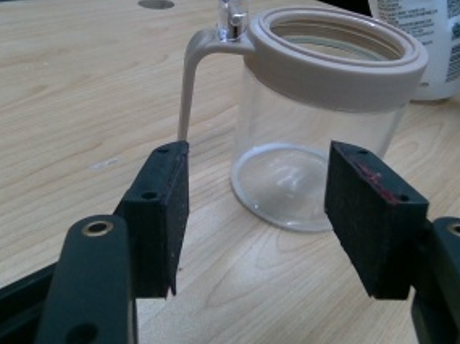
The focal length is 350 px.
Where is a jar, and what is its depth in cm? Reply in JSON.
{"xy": [322, 113], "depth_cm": 14.1}
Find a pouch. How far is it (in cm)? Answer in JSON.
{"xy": [423, 13], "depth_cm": 26.8}
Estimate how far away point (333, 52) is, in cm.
18.2
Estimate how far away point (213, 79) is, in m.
0.313
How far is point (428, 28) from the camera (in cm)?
27.1
